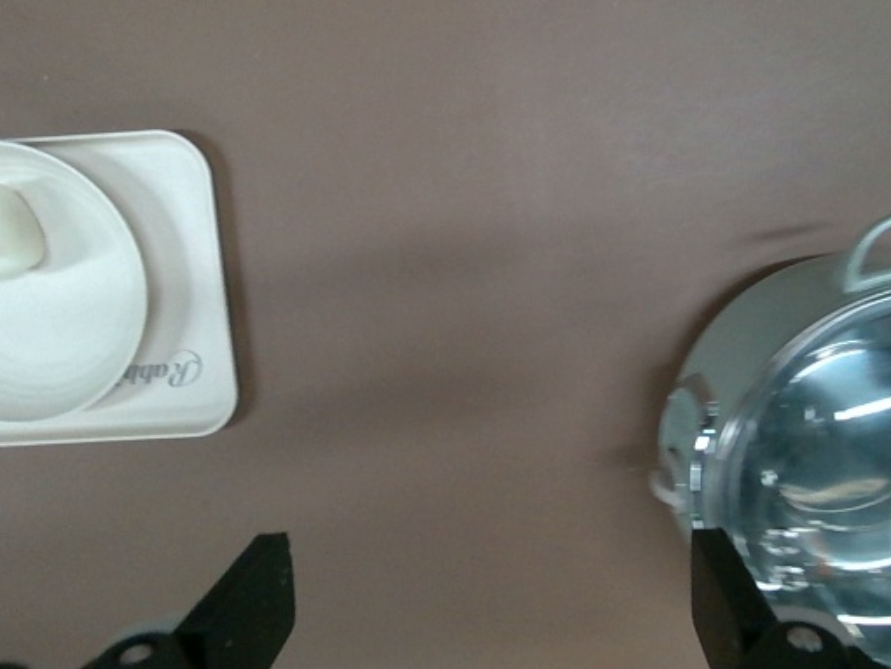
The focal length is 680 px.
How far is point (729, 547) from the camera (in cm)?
13.5
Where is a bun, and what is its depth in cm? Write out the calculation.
Pixel: (4, 233)
Edge pixels: (10, 187), (10, 278)
Size in pixels = 278 − 187 = 91 px
True size ≈ 6.3 cm
Distance = focal length × true size ÷ size in pixels = 680 × 6.3 ÷ 91 = 47.1 cm
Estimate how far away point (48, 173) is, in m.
0.473
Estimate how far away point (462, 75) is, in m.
0.461
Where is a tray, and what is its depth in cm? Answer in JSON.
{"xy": [189, 296], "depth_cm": 48.5}
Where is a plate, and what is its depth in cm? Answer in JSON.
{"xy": [79, 339], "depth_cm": 49.1}
